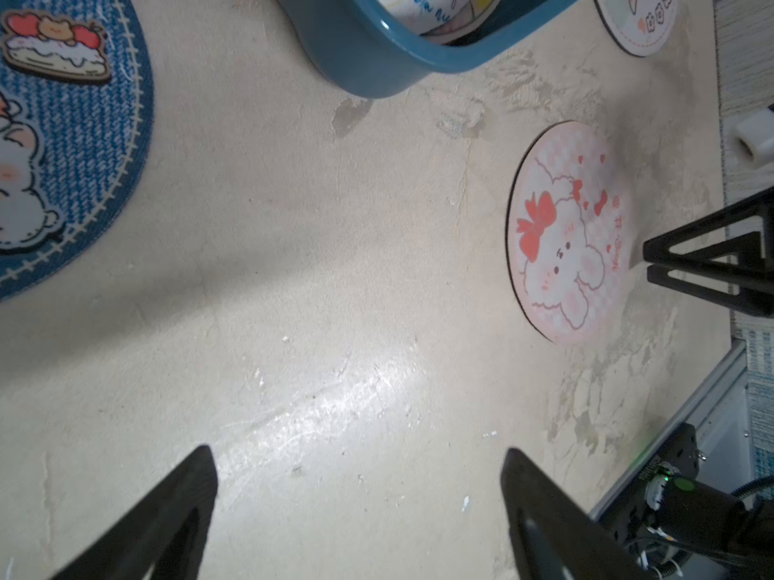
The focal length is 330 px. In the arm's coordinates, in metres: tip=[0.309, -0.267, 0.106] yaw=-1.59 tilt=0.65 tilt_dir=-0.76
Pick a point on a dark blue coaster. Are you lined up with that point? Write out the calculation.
Dark blue coaster: pixel (17, 151)
Going straight down, the gripper lands at: (297, 384)
Offset right in the image ≈ -0.106 m
Offset up in the image ≈ 0.097 m
Image right, in the arm's axes = (cos(yaw), sin(yaw)) = (cos(-1.59), sin(-1.59)) = (-0.019, -1.000)
Image up, in the arm's axes = (-sin(yaw), cos(yaw)) = (1.000, -0.019)
Move = offset right · image right + offset up · image up = -0.106 · (-0.019, -1.000) + 0.097 · (1.000, -0.019) = (0.099, 0.104) m
Target = tip + move = (0.309, -0.267) + (0.099, 0.104) = (0.408, -0.163) m
Distance to move = √(0.099² + 0.104²) = 0.144 m
Lined up (within 0.02 m)? 0.144 ≥ 0.02, so no
